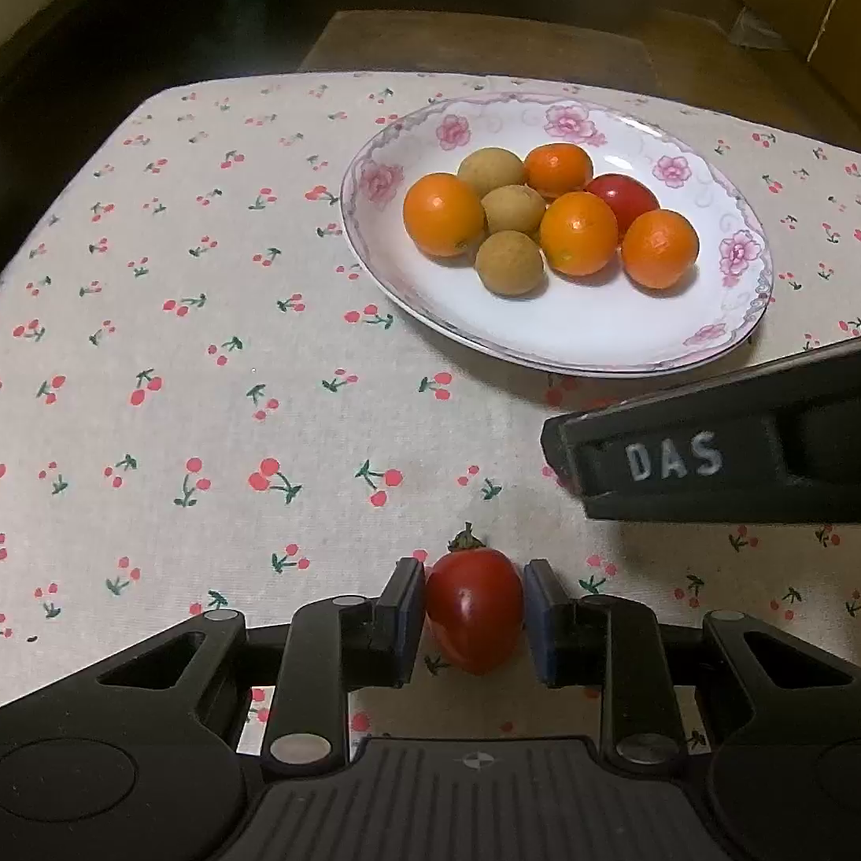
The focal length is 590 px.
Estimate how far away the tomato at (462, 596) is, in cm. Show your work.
Real span ≈ 3.0 cm
Endpoints: (430, 569), (518, 642)
Span in pixels = √((518 − 430)² + (642 − 569)²) = 114 px
Depth = focal length × real span / span in pixels = 590 × 3.0 / 114 = 15.5 cm
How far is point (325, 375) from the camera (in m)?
0.219
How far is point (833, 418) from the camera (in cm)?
6.0
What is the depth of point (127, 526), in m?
0.181
